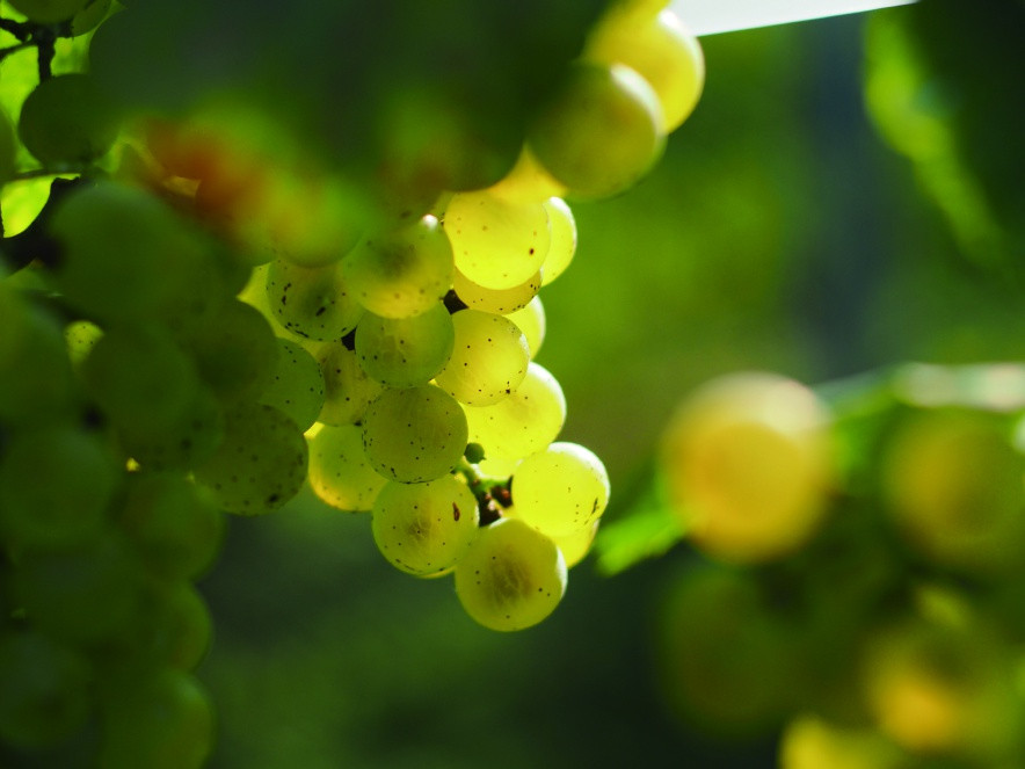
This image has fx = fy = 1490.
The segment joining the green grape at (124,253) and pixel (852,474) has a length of 7.2 centimeters.
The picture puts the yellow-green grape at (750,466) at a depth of 11.9 centimeters.
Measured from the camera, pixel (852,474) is 12.2 centimeters away.
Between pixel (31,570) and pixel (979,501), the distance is 9.1 centimeters.
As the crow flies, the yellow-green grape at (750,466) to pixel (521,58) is 4.3 centimeters.
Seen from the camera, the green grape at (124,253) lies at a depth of 14.4 centimeters.
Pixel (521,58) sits 13.4 centimeters from the camera.
